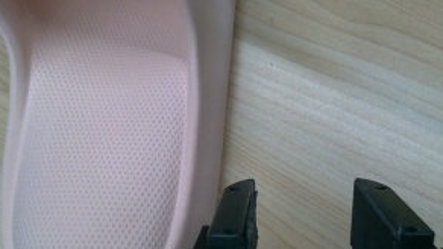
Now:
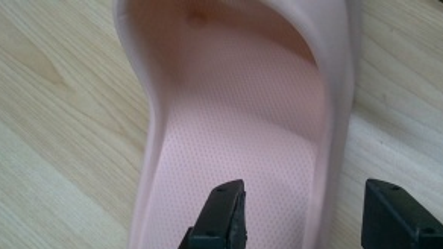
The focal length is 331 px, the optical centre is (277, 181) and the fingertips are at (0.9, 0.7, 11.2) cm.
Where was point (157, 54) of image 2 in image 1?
out of view
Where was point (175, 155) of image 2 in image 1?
[43, 97]
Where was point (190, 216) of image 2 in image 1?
[61, 166]
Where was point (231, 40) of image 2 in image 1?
out of view
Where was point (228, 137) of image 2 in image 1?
[100, 69]
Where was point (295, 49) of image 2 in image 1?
out of view
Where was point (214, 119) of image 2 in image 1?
[86, 54]
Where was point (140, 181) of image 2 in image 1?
[7, 136]
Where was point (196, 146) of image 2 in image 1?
[66, 84]
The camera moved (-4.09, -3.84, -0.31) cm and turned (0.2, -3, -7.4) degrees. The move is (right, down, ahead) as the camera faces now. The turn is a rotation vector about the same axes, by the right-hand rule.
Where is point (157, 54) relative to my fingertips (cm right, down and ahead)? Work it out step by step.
In image 1: out of view, so can't triangulate
Depth ≈ 14.1 cm
Right of the camera = (x - centre x) * depth / focal length = (157 - 277) * 14.1 / 331 = -5.1 cm
Down from the camera = (y - centre y) * depth / focal length = (54 - 181) * 14.1 / 331 = -5.4 cm
Offset = (right, down, depth) - fingertips = (-5.1, -5.4, 14.1) - (0.9, 0.7, 11.2) = (-6.0, -6.1, 2.9) cm
Between the fingers? no
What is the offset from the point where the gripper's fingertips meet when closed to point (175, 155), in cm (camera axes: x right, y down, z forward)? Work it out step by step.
In image 1: (43, 97)
Lens distortion: small
Without the rotation = (43, 97) rotated by (-0.2, 3, 7.4) degrees = (80, 74)
Shift in x = 80 - 175 = -95 px
Pixels from centre = 80 - 277 = -197 px
Depth = (focal length * move right - pixels from centre * move ahead) / shift = (331 * (-4.09) - (-197) * (-0.31)) / (-95) = (-1353.79 - 61.07) / (-95) = -1414.86 / (-95) = 14.9 cm
Right of the camera = (x - centre x) * depth / focal length = (175 - 277) * 14.9 / 331 = -4.6 cm
Down from the camera = (y - centre y) * depth / focal length = (155 - 181) * 14.9 / 331 = -1.2 cm
Offset = (right, down, depth) - fingertips = (-4.6, -1.2, 14.9) - (0.9, 0.7, 11.2) = (-5.5, -1.9, 3.7) cm
Between the fingers? no
